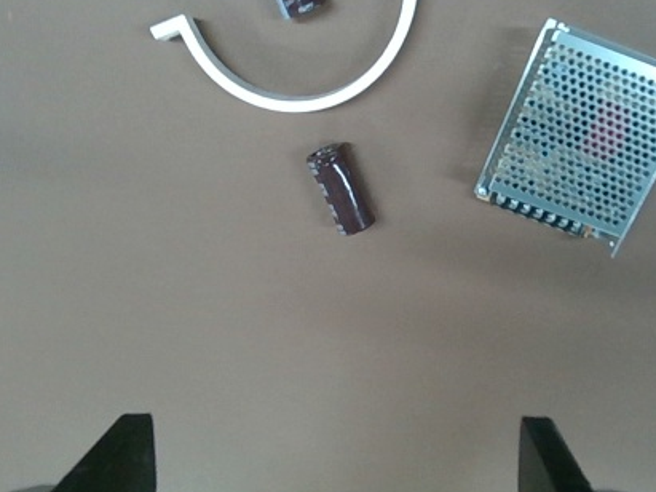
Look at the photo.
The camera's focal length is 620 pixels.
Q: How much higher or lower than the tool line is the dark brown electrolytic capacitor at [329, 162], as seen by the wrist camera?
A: 0.076 meters up
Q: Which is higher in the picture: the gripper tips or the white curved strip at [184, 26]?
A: the white curved strip at [184, 26]
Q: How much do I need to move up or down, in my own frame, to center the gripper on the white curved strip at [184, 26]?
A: 0.165 meters up
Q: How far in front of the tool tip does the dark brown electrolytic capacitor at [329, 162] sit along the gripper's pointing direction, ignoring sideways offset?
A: ~0.274 meters
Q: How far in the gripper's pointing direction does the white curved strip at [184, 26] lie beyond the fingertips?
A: ~0.255 meters
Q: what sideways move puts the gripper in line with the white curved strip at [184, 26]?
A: 0.115 meters left
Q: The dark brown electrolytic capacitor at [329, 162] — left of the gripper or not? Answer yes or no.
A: yes
